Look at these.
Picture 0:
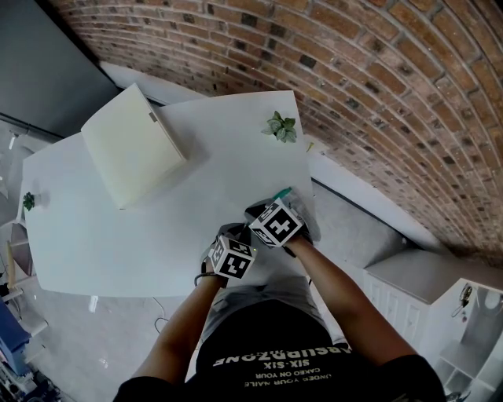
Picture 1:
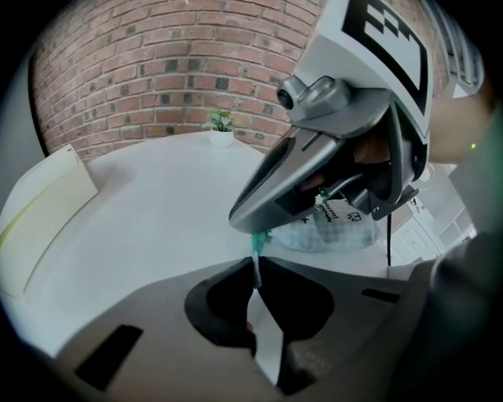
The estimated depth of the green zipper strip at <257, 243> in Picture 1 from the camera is 11.6 centimetres.
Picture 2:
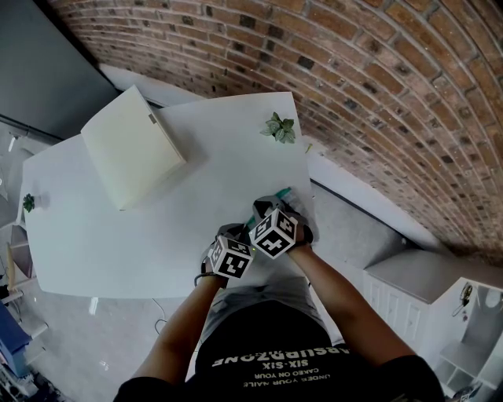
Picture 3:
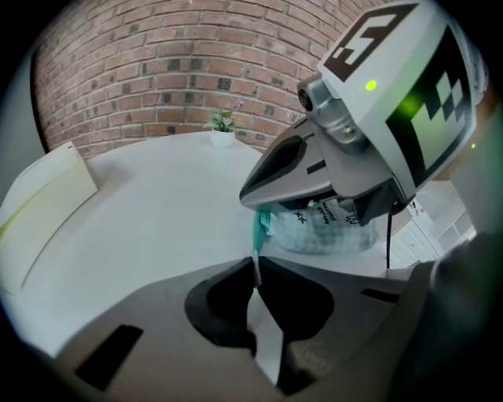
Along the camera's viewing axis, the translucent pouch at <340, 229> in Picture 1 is 12.2 centimetres out.
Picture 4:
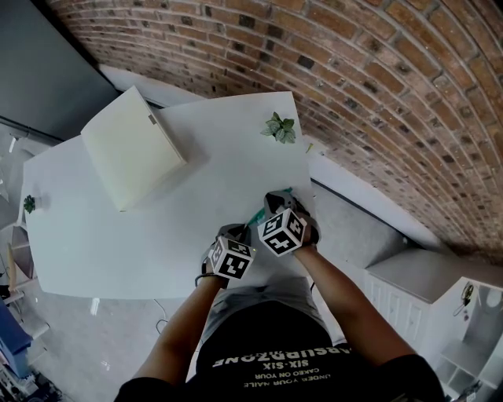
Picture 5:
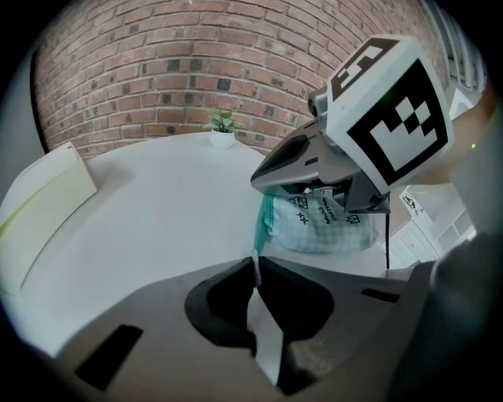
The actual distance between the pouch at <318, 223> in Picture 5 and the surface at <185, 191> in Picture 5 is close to 18.1 centimetres.
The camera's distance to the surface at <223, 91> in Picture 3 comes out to 31.2 centimetres.
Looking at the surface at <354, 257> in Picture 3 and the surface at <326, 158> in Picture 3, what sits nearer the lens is the surface at <326, 158> in Picture 3.
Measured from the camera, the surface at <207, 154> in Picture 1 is 24.5 centimetres away.
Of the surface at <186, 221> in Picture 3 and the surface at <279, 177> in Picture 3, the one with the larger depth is the surface at <186, 221> in Picture 3.
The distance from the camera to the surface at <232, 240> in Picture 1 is 12.1 centimetres.
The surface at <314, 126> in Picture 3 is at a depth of 7.9 centimetres.
